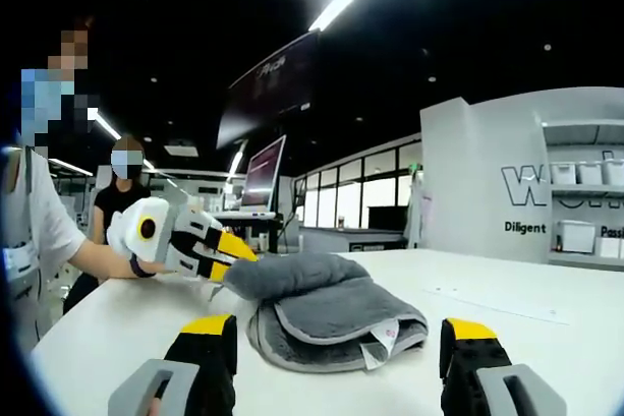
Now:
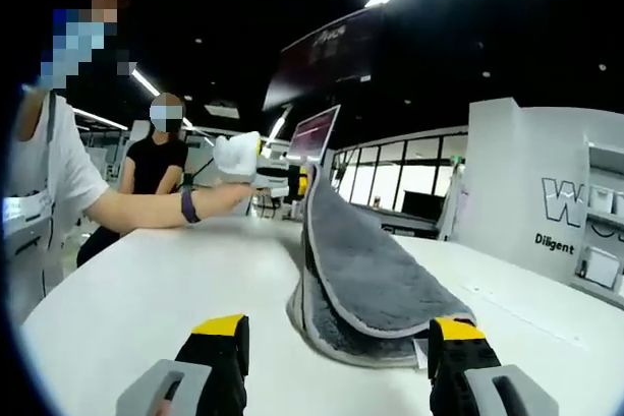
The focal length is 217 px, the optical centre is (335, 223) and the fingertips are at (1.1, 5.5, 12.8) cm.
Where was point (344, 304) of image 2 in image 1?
[291, 321]
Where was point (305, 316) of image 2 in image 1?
[260, 335]
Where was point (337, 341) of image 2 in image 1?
[287, 353]
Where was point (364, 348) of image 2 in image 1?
[312, 356]
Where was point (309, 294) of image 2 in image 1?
[263, 317]
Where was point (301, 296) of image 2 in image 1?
[257, 319]
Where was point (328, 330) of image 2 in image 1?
[278, 344]
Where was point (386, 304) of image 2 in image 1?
[332, 316]
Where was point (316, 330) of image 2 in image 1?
[269, 345]
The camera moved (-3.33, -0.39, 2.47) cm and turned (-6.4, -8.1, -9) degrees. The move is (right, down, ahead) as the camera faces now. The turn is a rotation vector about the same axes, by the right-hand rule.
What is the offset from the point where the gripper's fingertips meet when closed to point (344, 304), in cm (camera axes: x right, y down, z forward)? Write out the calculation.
Match in image 1: (291, 321)
Lens distortion: too large to triangulate
Estimated depth: about 17.3 cm
Right of the camera: about 0.8 cm
Down from the camera: about 6.8 cm
From the fingertips = (right, down, depth) - fingertips = (0.8, 6.8, 17.3) - (1.1, 5.5, 12.8) = (-0.3, 1.3, 4.5) cm
Between the fingers? no
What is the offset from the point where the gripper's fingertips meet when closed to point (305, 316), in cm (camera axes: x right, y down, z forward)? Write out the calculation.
Match in image 1: (260, 335)
Lens distortion: too large to triangulate
Estimated depth: about 16.6 cm
Right of the camera: about -2.4 cm
Down from the camera: about 7.7 cm
From the fingertips = (right, down, depth) - fingertips = (-2.4, 7.7, 16.6) - (1.1, 5.5, 12.8) = (-3.5, 2.2, 3.8) cm
Between the fingers? no
